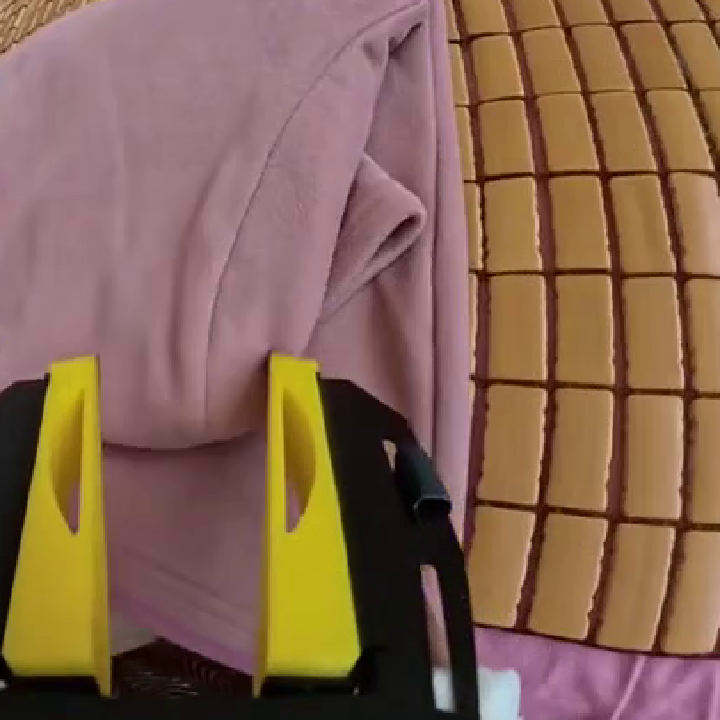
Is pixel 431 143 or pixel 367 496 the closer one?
pixel 367 496

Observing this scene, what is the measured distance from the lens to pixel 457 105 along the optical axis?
18.4 cm

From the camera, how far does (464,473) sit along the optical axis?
0.148 meters

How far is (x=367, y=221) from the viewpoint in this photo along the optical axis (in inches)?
5.93

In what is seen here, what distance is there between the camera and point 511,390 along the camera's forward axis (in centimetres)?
15.4

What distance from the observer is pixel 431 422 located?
14.8 centimetres

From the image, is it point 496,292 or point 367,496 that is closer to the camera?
point 367,496

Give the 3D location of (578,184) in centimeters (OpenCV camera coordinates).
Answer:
(7.7, -5.6, 16.2)

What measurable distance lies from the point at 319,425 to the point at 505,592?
85 millimetres

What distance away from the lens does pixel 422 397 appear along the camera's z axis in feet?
0.490

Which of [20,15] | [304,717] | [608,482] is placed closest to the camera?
[304,717]

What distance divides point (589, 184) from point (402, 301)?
0.077 meters

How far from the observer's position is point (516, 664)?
0.134 meters

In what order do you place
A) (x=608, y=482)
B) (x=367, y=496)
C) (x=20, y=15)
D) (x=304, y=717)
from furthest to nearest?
(x=20, y=15)
(x=608, y=482)
(x=367, y=496)
(x=304, y=717)

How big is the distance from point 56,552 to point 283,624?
35mm

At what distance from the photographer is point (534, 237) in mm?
163

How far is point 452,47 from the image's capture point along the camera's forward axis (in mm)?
189

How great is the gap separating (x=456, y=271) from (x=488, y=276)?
0.051ft

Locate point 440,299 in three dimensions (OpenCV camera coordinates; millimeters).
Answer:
(25, -18, 155)

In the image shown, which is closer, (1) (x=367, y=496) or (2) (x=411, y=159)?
(1) (x=367, y=496)

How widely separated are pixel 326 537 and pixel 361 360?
0.087m

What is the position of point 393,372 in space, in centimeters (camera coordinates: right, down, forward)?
(1.0, 0.4, 15.5)
